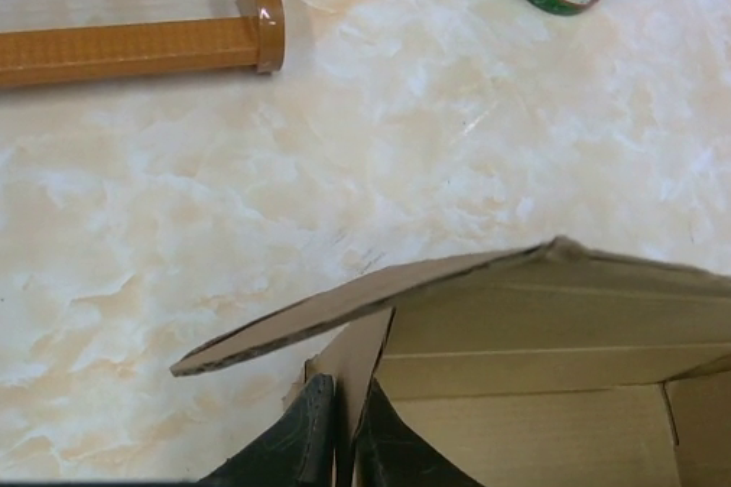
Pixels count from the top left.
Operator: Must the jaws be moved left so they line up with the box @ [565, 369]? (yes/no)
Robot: no
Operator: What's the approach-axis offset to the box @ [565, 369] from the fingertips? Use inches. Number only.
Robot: 1.7
